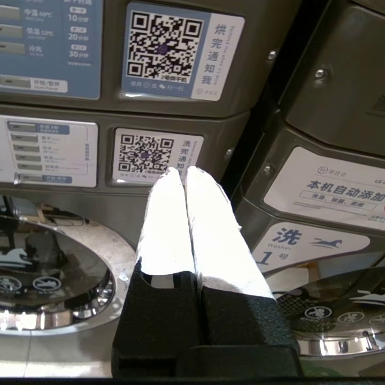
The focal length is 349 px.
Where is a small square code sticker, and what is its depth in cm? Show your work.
Position in the image: (146, 154)
Edge pixels: (114, 155), (196, 162)
Size in the image = √((196 - 114)² + (162 - 155)²) = 82 px
Actual size ≈ 9.9 cm
Distance = focal length × actual size / size in the image = 349 × 9.9 / 82 = 42.1 cm
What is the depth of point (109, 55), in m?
0.31
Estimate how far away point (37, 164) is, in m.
0.41
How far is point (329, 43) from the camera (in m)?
0.31
